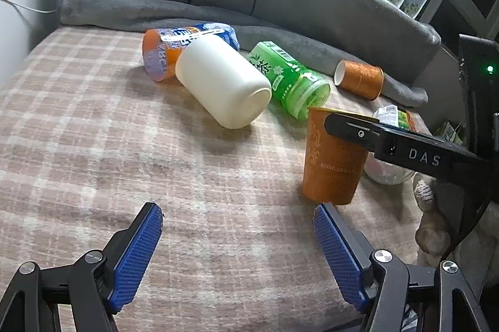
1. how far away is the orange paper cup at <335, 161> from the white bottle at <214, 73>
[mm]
142 mm
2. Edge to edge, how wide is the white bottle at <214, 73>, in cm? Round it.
7 cm
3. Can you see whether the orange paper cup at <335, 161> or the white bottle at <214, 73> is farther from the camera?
The white bottle
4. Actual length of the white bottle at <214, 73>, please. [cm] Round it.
11 cm
